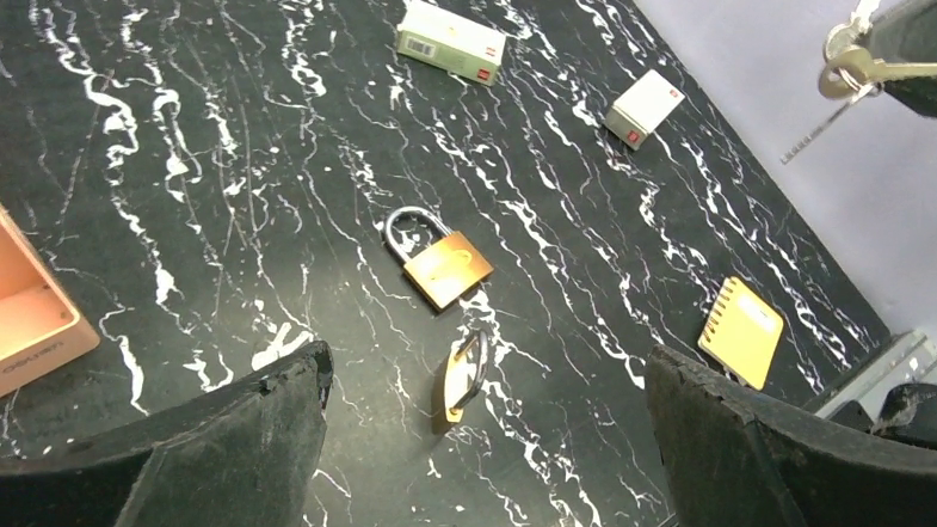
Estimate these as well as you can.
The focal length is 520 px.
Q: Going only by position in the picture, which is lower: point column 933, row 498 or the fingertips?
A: Point column 933, row 498 is lower in the picture.
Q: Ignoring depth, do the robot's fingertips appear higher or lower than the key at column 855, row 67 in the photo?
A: The robot's fingertips are lower in the photo.
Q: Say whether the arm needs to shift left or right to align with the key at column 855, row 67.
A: Easy: right.
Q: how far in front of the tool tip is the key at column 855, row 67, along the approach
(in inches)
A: 4.2 inches or so.
